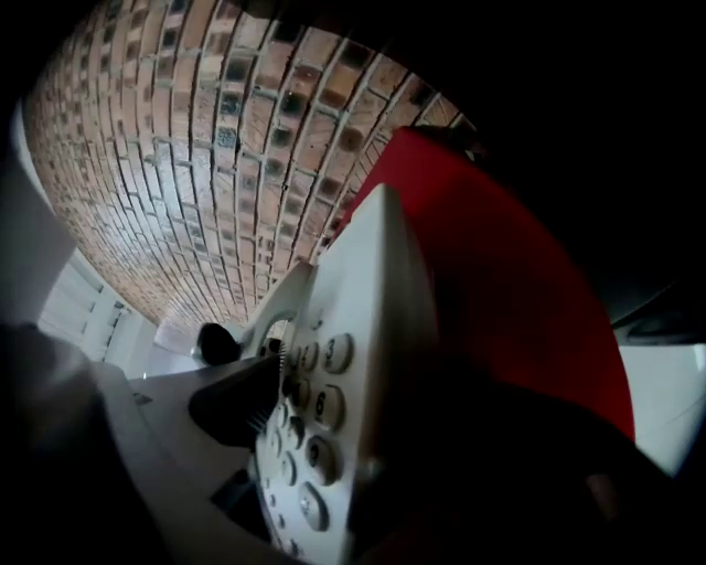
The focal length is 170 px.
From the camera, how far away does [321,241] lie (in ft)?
1.71
